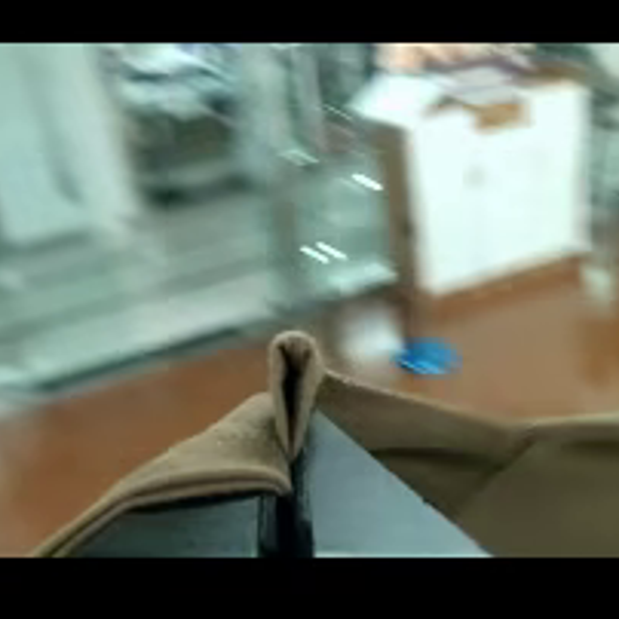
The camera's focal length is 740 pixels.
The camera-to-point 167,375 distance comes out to 5.2ft.
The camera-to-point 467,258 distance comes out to 5.7ft.
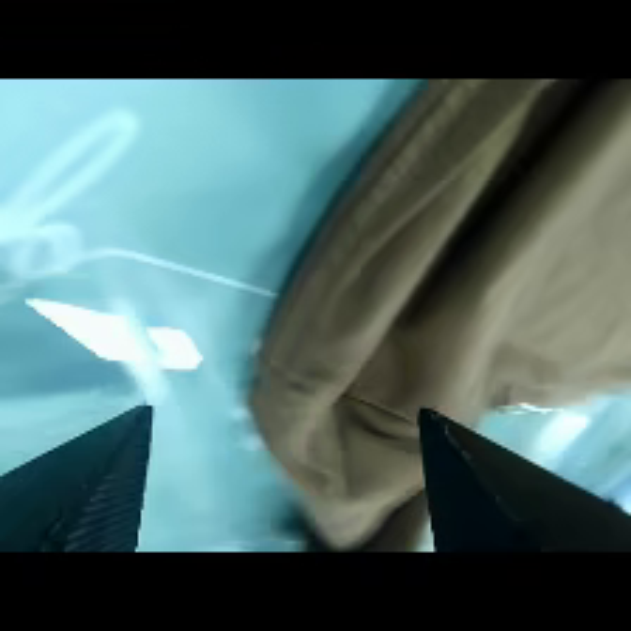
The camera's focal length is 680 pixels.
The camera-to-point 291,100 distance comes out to 0.5ft.
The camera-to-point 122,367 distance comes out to 0.6ft.
